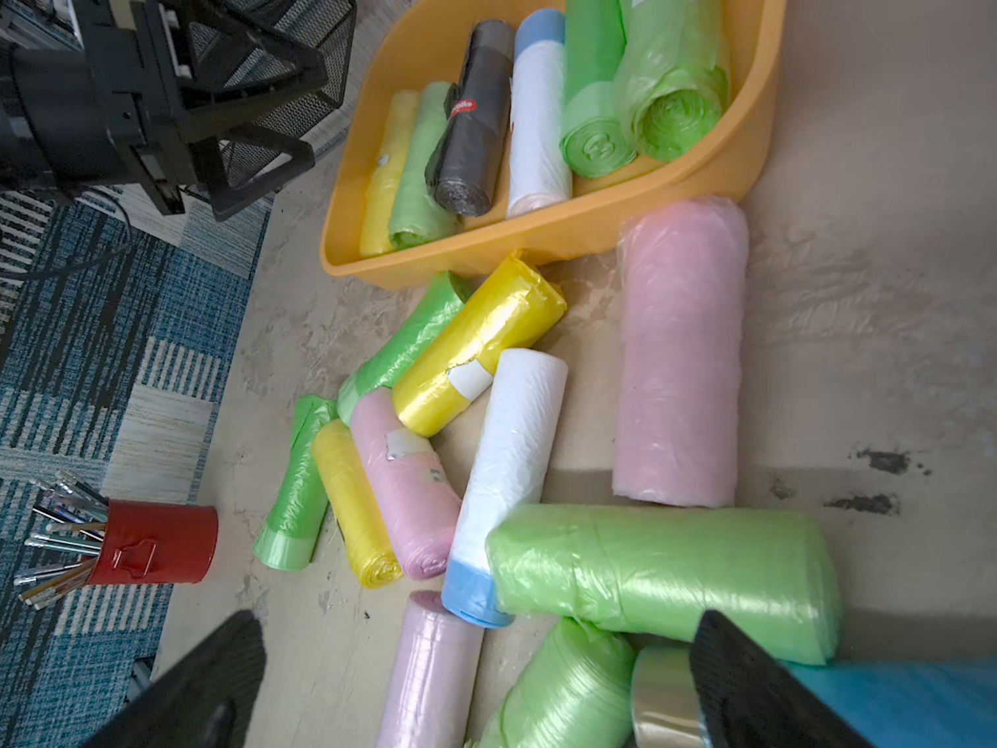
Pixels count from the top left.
[request] Should you shift left or right to be lined up with the pink roll at (687, 244)?
[reply] Right
[request] Give the distance from the end effector fingertips to the green roll at (630, 569). Give it in centimeters.
[reply] Approximately 11.2 centimeters
[request] Along the tool's pointing axis, how far past the tip is the pink roll at (687, 244) in centimeters?
[reply] Approximately 15.0 centimeters
[request] Find the gripper-frame vertical offset from the pointing axis to the pink roll at (687, 244). Give it in centimeters.
[reply] 5.3 centimeters up
